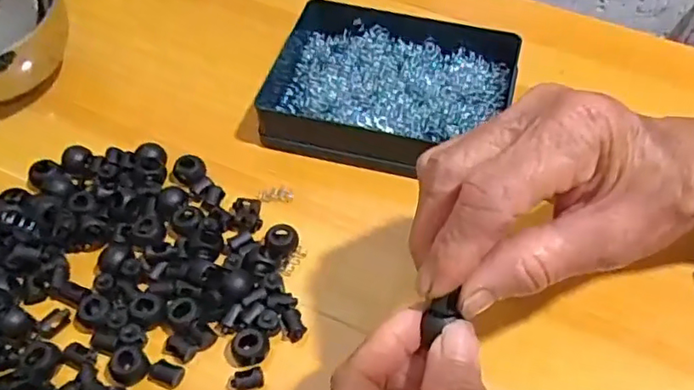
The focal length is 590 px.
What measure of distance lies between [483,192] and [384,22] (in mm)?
239

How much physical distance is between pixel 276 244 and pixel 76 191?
0.395 ft

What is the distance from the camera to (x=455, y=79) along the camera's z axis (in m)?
0.374

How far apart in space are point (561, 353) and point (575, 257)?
9.6cm

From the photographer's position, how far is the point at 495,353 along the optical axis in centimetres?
27.9

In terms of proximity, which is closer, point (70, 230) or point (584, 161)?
point (584, 161)

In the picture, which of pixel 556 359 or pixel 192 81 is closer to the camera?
pixel 556 359

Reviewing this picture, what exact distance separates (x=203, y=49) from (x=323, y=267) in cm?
19.9

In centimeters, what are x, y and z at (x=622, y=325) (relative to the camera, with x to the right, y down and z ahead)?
(14.1, 6.6, 28.6)

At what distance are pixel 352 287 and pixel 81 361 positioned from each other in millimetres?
132

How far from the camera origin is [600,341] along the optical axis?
28.1cm

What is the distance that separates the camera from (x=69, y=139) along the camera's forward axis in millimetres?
383

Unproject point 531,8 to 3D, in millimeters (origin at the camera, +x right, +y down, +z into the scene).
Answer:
(139, -140, 434)

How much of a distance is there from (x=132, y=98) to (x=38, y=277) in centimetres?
13.5

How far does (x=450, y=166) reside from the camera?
209 mm

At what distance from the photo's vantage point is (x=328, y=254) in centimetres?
32.1

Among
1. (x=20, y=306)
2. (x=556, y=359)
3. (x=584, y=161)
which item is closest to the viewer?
(x=584, y=161)

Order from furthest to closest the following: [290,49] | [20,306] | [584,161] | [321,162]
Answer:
[290,49]
[321,162]
[20,306]
[584,161]

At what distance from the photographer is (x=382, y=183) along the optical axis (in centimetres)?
35.3

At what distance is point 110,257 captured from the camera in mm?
312

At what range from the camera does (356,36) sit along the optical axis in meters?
0.403

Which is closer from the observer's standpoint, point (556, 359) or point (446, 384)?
point (446, 384)

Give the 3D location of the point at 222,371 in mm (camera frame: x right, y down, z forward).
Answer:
(-60, 86, 290)
